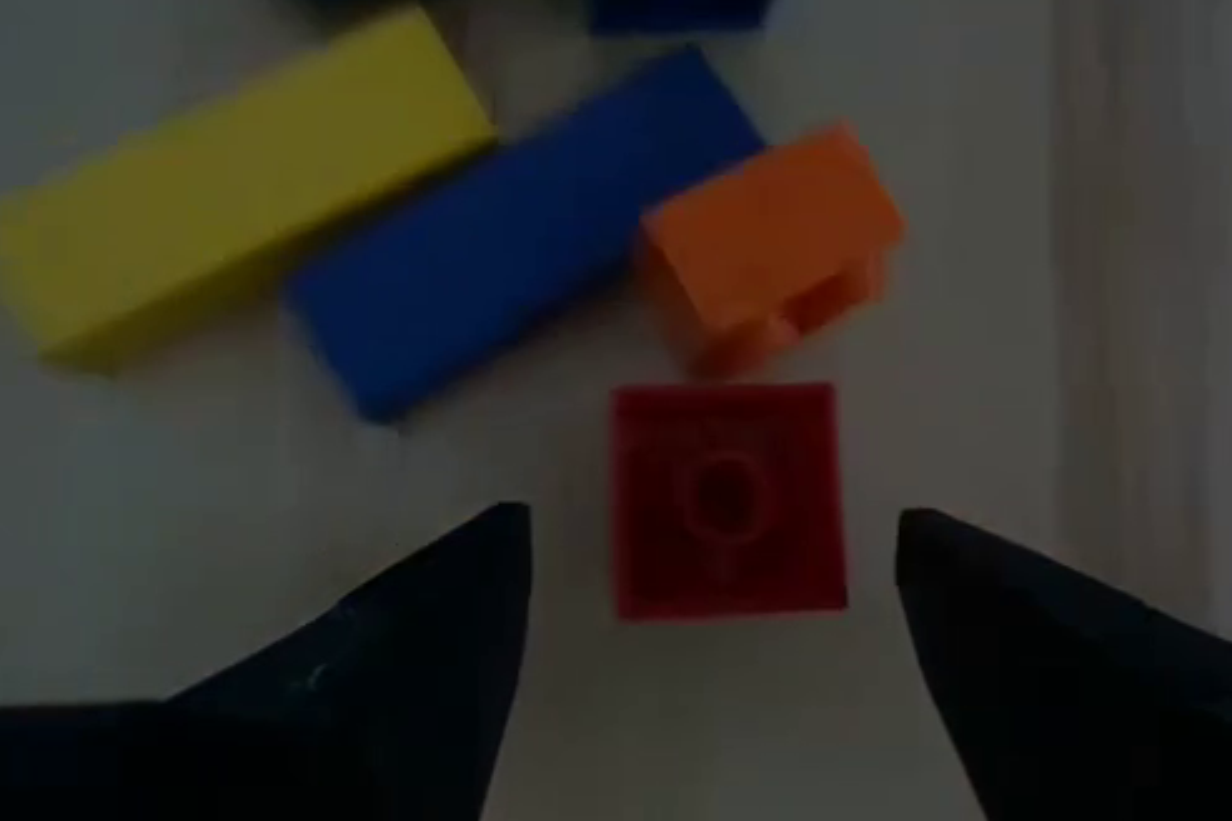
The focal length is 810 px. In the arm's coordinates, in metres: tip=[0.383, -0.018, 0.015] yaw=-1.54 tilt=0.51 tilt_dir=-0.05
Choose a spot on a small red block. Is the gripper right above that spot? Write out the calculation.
Small red block: at (727, 496)
Where the gripper would land: (722, 537)
Error right in the picture ≈ 0.001 m
Error up in the picture ≈ 0.005 m
Picture right, in the arm's axes = (cos(yaw), sin(yaw)) = (cos(-1.54), sin(-1.54)) = (0.031, -1.000)
Picture up, in the arm's axes = (-sin(yaw), cos(yaw)) = (1.000, 0.031)
Move = error right * picture right + error up * picture up = 0.001 * (0.031, -1.000) + 0.005 * (1.000, 0.031) = (0.005, -0.001) m
Goal = tip + move = (0.383, -0.018) + (0.005, -0.001) = (0.388, -0.019) m
Length of the move = sqrt(0.005^2 + (-0.001)^2) = 0.005 m
Lined up (within 0.02 m)? 0.005 < 0.02, so yes
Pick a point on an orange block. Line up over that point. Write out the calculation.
Orange block: at (777, 236)
Where the gripper would land: (722, 537)
Error right in the picture ≈ 0.006 m
Error up in the picture ≈ 0.040 m
Picture right, in the arm's axes = (cos(yaw), sin(yaw)) = (cos(-1.54), sin(-1.54)) = (0.031, -1.000)
Picture up, in the arm's axes = (-sin(yaw), cos(yaw)) = (1.000, 0.031)
Move = error right * picture right + error up * picture up = 0.006 * (0.031, -1.000) + 0.040 * (1.000, 0.031) = (0.040, -0.005) m
Goal = tip + move = (0.383, -0.018) + (0.040, -0.005) = (0.423, -0.023) m
Length of the move = sqrt(0.040^2 + (-0.005)^2) = 0.040 m
Already lined up (within 0.02 m)? 0.040 >= 0.02, so no
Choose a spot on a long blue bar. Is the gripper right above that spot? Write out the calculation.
Long blue bar: at (519, 226)
Where the gripper would land: (722, 537)
Error right in the picture ≈ -0.030 m
Error up in the picture ≈ 0.046 m
Picture right, in the arm's axes = (cos(yaw), sin(yaw)) = (cos(-1.54), sin(-1.54)) = (0.031, -1.000)
Picture up, in the arm's axes = (-sin(yaw), cos(yaw)) = (1.000, 0.031)
Move = error right * picture right + error up * picture up = -0.030 * (0.031, -1.000) + 0.046 * (1.000, 0.031) = (0.045, 0.031) m
Goal = tip + move = (0.383, -0.018) + (0.045, 0.031) = (0.428, 0.013) m
Length of the move = sqrt(0.045^2 + 0.031^2) = 0.055 m
Lined up (within 0.02 m)? 0.055 >= 0.02, so no
